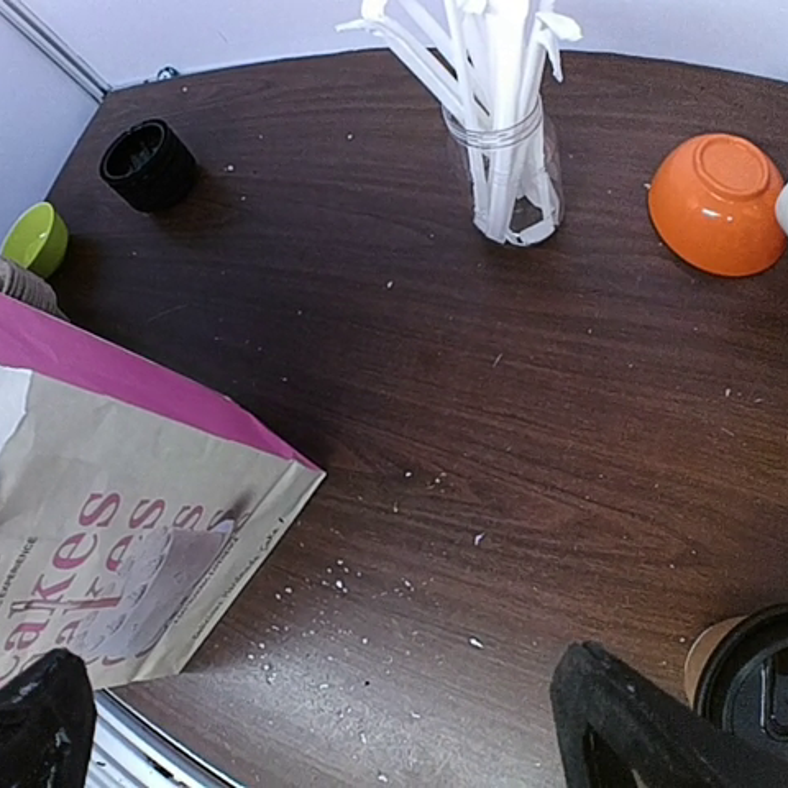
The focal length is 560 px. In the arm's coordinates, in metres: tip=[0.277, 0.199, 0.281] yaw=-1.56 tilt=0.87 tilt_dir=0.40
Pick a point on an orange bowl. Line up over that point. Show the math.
Orange bowl: at (718, 184)
Spot straight below the gripper: (499, 615)
Offset right in the image: about 0.198 m
Offset up in the image: about 0.245 m
Image right, in the arm's axes = (cos(yaw), sin(yaw)) = (cos(-1.56), sin(-1.56)) = (0.011, -1.000)
Image up, in the arm's axes = (-sin(yaw), cos(yaw)) = (1.000, 0.011)
Move = offset right * image right + offset up * image up = 0.198 * (0.011, -1.000) + 0.245 * (1.000, 0.011) = (0.247, -0.195) m
Goal = tip + move = (0.277, 0.199) + (0.247, -0.195) = (0.524, 0.004) m
Distance to move = sqrt(0.247^2 + (-0.195)^2) = 0.315 m
Lined up before the move (within 0.02 m)? 0.315 >= 0.02, so no
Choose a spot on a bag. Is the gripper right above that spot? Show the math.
Bag: at (53, 493)
Spot straight below the gripper: (499, 615)
Offset right in the image: about -0.138 m
Offset up in the image: about 0.054 m
Image right, in the arm's axes = (cos(yaw), sin(yaw)) = (cos(-1.56), sin(-1.56)) = (0.011, -1.000)
Image up, in the arm's axes = (-sin(yaw), cos(yaw)) = (1.000, 0.011)
Move = offset right * image right + offset up * image up = -0.138 * (0.011, -1.000) + 0.054 * (1.000, 0.011) = (0.052, 0.139) m
Goal = tip + move = (0.277, 0.199) + (0.052, 0.139) = (0.329, 0.338) m
Distance to move = sqrt(0.052^2 + 0.139^2) = 0.148 m
Lined up (within 0.02 m)? 0.148 >= 0.02, so no
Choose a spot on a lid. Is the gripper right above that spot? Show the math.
Lid: at (757, 701)
Spot straight below the gripper: (499, 615)
Offset right in the image: about 0.132 m
Offset up in the image: about -0.052 m
Image right, in the arm's axes = (cos(yaw), sin(yaw)) = (cos(-1.56), sin(-1.56)) = (0.011, -1.000)
Image up, in the arm's axes = (-sin(yaw), cos(yaw)) = (1.000, 0.011)
Move = offset right * image right + offset up * image up = 0.132 * (0.011, -1.000) + (-0.052) * (1.000, 0.011) = (-0.051, -0.133) m
Goal = tip + move = (0.277, 0.199) + (-0.051, -0.133) = (0.226, 0.066) m
Distance to move = sqrt((-0.051)^2 + (-0.133)^2) = 0.142 m
Lined up (within 0.02 m)? 0.142 >= 0.02, so no
